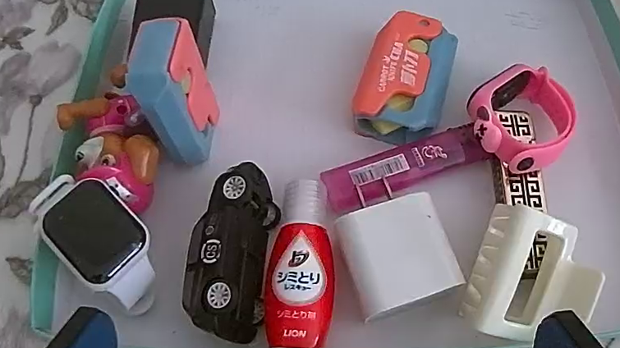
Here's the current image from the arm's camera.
[request] Hit the toy pup sideways toward the farthest side edge of the frame. Which way is that, left or right?
[reply] Right.
[request] Hauling the pink watch over to the red bottle seen at (300, 272), which side of the pink watch is the leading side, left or right?
[reply] Left.
[request] If this photo were mirrored left-to-right, would the white charger then appear to the left of the pink watch?
[reply] No.
[request] If y counts upward from the bottom of the image, does max(y of the red bottle seen at (300, 272), y of the pink watch) equal the y of the red bottle seen at (300, 272)?
[reply] No.
